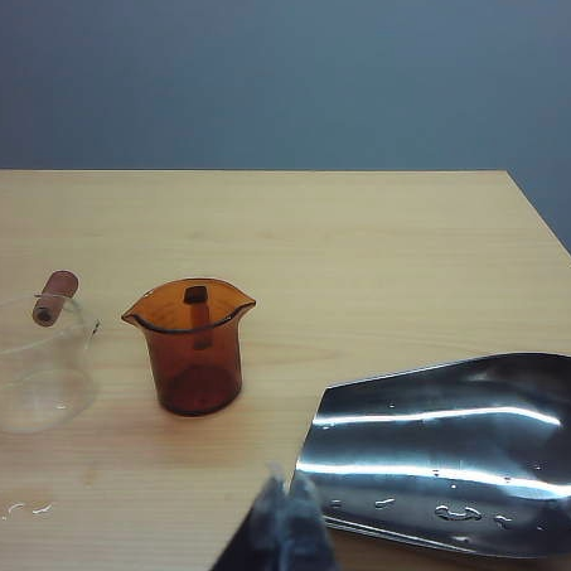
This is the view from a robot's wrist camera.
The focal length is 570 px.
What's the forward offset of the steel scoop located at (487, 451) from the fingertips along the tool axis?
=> 13.0 centimetres
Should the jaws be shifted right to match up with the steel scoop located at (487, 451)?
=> yes
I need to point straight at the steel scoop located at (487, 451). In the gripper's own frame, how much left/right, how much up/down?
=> right by 7.6 centimetres; down by 14.0 centimetres
